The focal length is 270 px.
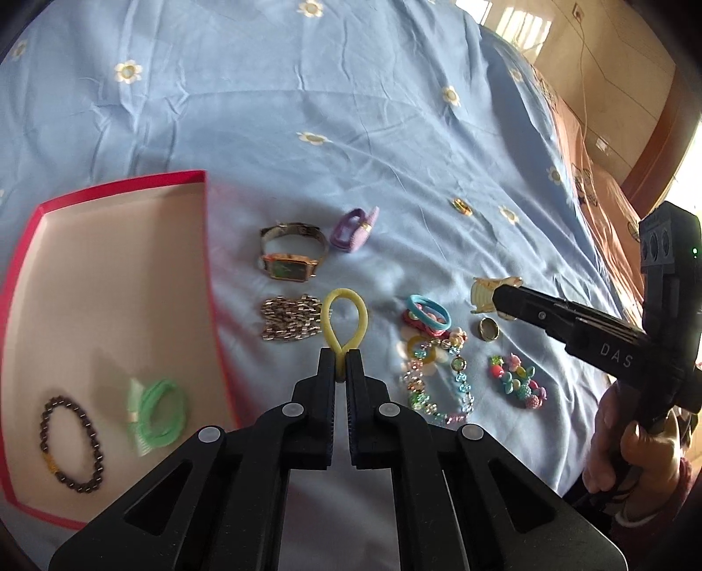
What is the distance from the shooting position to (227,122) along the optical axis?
0.312m

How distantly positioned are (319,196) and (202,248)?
12.7cm

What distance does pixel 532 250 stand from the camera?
331 millimetres

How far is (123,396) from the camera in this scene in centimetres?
12.3

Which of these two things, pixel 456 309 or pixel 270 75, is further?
pixel 270 75

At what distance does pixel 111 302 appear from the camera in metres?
0.153

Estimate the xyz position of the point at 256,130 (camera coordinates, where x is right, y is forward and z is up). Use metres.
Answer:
(-0.114, 0.318, 0.220)

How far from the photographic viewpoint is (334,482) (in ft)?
0.412

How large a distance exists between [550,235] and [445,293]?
42.0 centimetres

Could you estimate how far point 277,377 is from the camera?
0.163 metres

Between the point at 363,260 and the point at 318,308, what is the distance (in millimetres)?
65

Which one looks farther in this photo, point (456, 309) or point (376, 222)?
point (376, 222)

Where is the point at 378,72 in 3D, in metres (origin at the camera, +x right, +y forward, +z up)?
(0.074, 0.372, 0.393)

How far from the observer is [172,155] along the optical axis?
0.259m

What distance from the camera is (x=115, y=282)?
16.3 centimetres

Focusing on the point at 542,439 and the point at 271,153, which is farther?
the point at 271,153

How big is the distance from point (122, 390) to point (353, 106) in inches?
18.75

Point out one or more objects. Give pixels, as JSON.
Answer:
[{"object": "green hair tie", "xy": [158, 413]}, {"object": "dark bead bracelet", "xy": [72, 443]}, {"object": "red-rimmed box", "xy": [201, 247]}, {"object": "small gold ring", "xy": [462, 206]}, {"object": "silver chain", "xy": [290, 318]}, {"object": "blue hair tie", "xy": [428, 312]}]
